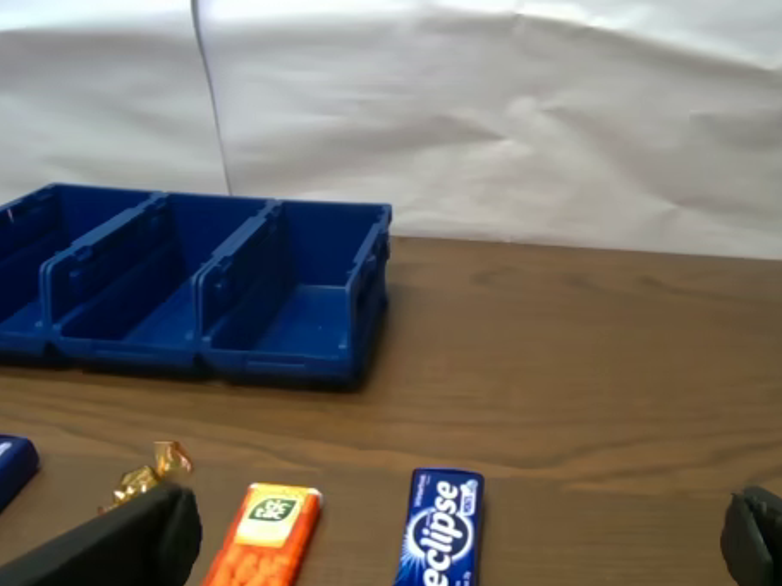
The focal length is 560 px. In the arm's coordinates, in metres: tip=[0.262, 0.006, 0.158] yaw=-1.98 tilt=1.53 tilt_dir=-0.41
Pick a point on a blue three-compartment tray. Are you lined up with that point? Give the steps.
Blue three-compartment tray: at (121, 277)
Where the gripper would land if it went straight down: below the image
Error right in the image ≈ -0.260 m
Error up in the image ≈ 0.300 m
Image right, in the arm's axes = (cos(yaw), sin(yaw)) = (cos(-1.98), sin(-1.98)) = (-0.398, -0.917)
Image up, in the arm's axes = (-sin(yaw), cos(yaw)) = (0.917, -0.398)
Move = error right · image right + error up · image up = -0.260 · (-0.398, -0.917) + 0.300 · (0.917, -0.398) = (0.379, 0.119) m
Goal = tip + move = (0.262, 0.006) + (0.379, 0.119) = (0.641, 0.125) m
Length of the move = √(0.379² + 0.119²) = 0.397 m
Lined up (within 0.02 m)? 0.397 ≥ 0.02, so no
